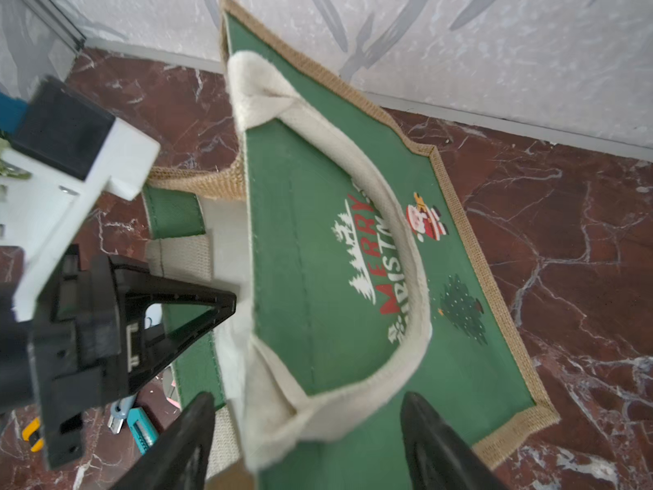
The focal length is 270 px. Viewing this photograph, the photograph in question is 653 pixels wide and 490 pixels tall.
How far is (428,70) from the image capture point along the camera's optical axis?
384 millimetres

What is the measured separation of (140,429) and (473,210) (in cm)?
50.0

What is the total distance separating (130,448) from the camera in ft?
1.094

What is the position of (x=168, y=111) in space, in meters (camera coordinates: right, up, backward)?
(-0.275, 0.216, -0.457)

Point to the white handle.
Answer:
(411, 297)

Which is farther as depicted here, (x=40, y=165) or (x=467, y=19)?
(x=467, y=19)

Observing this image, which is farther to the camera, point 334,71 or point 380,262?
point 334,71

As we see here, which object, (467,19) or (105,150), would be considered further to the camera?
(467,19)

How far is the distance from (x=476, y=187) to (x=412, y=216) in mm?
182

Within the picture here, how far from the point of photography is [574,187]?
36.4 cm

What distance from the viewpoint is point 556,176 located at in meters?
0.370

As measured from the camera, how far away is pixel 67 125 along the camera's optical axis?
0.348 ft

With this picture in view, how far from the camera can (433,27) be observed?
33.4cm

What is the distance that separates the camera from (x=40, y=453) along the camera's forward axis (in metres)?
0.342

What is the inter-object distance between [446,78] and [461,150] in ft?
0.306

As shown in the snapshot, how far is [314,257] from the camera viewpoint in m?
0.130

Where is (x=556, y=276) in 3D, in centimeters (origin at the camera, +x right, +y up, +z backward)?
(26.5, -3.4, -34.2)

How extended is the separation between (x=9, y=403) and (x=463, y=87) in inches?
19.88
